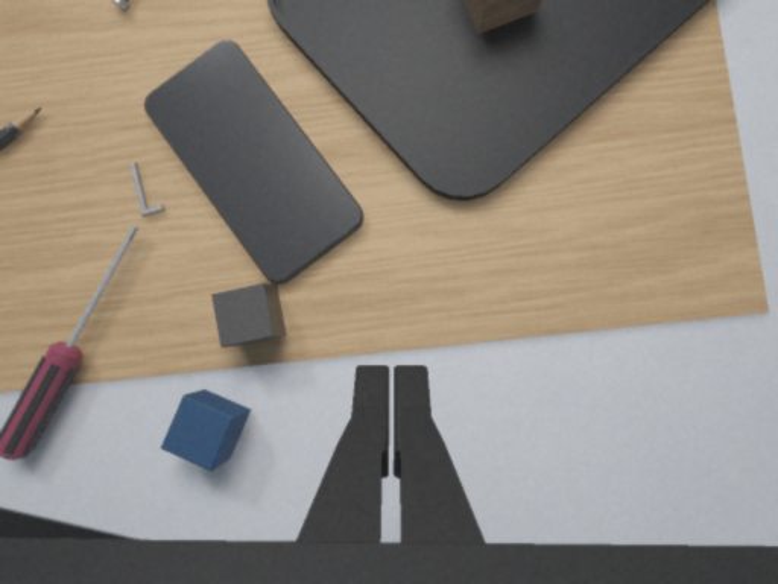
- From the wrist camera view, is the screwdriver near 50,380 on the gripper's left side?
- yes
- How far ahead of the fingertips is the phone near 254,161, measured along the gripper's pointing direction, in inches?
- 7 in
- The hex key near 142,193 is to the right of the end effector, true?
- no
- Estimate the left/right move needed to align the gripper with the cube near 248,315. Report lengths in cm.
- left 8 cm
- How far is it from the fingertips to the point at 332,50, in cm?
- 24 cm
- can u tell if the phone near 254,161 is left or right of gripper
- left
